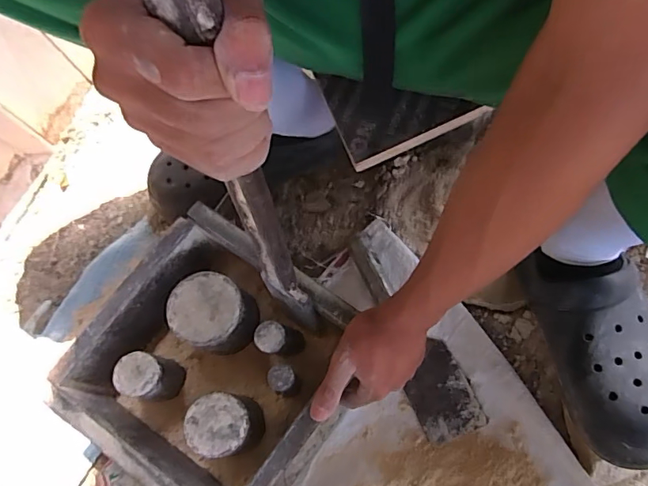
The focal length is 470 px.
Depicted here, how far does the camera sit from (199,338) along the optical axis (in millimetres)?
464

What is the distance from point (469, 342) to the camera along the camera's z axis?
0.512 meters

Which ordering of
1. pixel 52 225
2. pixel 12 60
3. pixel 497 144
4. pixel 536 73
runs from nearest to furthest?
pixel 536 73
pixel 497 144
pixel 12 60
pixel 52 225

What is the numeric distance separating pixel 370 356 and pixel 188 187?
0.322m

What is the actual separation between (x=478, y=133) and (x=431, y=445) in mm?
396

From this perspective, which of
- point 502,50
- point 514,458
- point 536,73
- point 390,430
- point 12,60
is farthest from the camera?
point 12,60

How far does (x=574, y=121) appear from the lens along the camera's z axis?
0.635 feet

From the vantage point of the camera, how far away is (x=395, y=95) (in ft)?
1.653

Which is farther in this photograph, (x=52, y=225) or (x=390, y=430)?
(x=52, y=225)

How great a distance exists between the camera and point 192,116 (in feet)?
0.731

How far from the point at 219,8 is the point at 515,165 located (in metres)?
0.147

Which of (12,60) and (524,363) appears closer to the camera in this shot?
(524,363)

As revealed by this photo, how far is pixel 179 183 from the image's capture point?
0.602 meters

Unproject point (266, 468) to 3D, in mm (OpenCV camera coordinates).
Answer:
(-50, 201, 408)

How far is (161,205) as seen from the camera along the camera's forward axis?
0.607 m

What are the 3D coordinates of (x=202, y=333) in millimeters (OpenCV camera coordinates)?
(-115, 90, 465)

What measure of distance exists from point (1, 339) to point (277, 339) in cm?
39.1

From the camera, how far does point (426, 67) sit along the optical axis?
38.3cm

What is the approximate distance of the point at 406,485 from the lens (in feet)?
1.551

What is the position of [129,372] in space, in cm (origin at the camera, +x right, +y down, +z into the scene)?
(-18.0, 12.4, 45.9)

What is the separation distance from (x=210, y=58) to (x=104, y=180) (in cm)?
58.2

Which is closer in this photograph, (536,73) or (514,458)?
(536,73)
